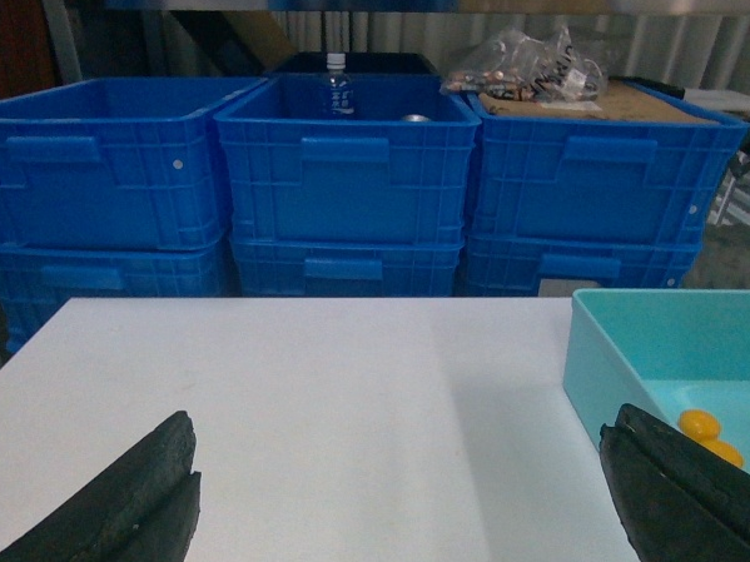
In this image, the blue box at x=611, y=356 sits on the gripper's right.
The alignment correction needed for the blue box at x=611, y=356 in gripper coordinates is 18.2 cm to the right and 15.8 cm down.
